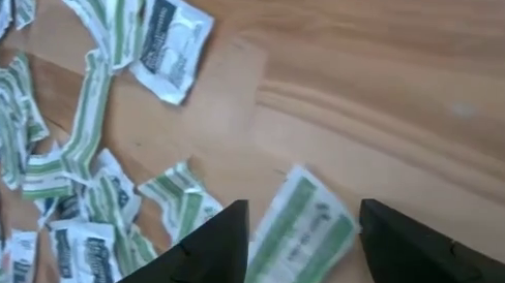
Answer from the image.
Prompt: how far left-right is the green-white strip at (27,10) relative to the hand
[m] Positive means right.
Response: -0.219

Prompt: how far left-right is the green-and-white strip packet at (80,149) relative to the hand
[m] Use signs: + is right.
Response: -0.135

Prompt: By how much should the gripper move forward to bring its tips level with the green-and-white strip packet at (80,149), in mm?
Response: 100

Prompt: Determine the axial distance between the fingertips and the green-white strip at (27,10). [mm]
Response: 203

